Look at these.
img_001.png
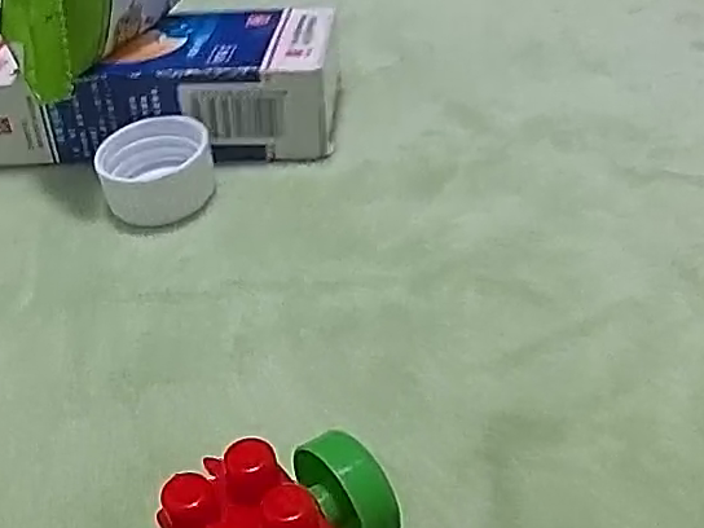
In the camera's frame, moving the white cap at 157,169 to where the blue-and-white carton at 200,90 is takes 1.2 cm right, 2.2 cm up and 0.3 cm back.
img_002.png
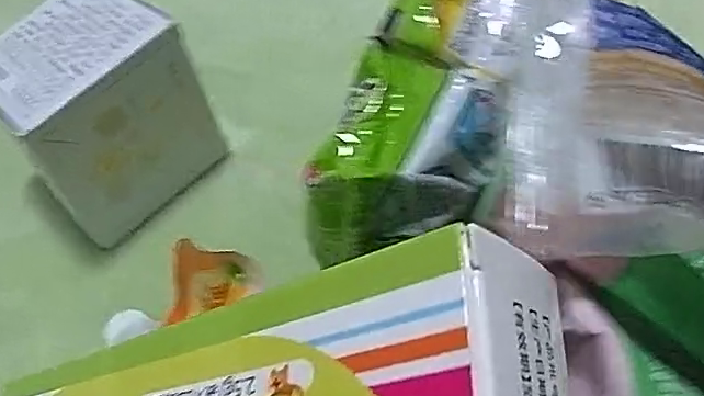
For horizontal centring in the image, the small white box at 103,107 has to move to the right.
